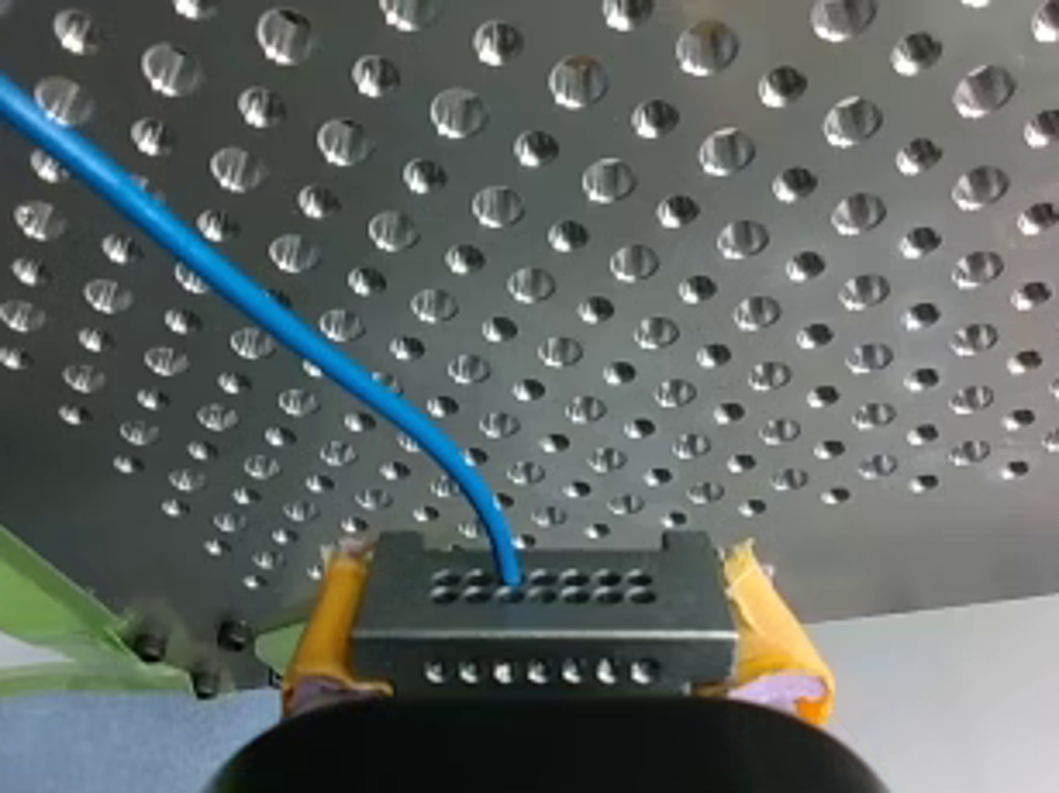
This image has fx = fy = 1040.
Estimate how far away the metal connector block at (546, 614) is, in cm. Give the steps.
True span ~ 3.9 cm
Opposite edges: (359, 617), (728, 612)
Apparent span = sqrt((728 - 359)**2 + (617 - 612)**2) = 369 px
Depth = focal length * true span / apparent span = 1040 * 3.9 / 369 = 11.0 cm
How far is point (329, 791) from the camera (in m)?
0.080
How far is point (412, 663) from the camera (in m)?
0.109
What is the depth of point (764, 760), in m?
0.083
